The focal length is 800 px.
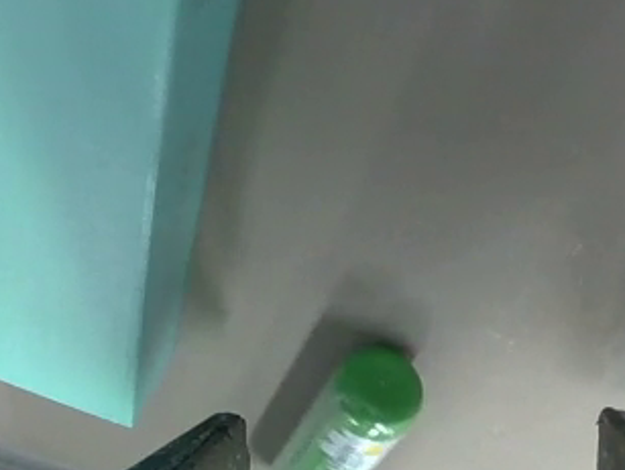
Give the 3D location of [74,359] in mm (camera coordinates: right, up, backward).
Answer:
(-41, -22, -141)

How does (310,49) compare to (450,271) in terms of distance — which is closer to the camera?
(310,49)

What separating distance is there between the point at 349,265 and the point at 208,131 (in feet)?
0.114

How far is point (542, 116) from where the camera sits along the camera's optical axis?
11.0cm

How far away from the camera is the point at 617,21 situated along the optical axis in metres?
0.098

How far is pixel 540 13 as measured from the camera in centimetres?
10.0

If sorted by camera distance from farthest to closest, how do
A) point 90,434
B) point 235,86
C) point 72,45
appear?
point 90,434 → point 235,86 → point 72,45

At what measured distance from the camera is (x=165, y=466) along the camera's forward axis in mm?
113

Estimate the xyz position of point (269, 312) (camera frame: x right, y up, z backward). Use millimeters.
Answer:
(-8, -15, -155)

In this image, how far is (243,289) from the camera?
15.2 centimetres

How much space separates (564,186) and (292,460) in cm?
8.6

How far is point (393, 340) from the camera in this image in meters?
0.152

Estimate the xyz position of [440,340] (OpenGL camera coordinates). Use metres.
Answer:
(0.024, -0.020, -0.149)

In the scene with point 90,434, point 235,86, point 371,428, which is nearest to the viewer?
point 235,86

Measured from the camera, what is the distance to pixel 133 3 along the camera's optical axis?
0.088m

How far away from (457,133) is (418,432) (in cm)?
8.3

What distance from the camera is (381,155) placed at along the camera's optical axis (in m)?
0.122

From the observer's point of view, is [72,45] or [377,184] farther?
[377,184]

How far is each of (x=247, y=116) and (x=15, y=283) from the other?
45 mm

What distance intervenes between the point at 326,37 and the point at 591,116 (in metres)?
0.037

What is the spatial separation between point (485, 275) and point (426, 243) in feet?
0.039

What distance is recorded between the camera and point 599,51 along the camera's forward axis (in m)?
0.101
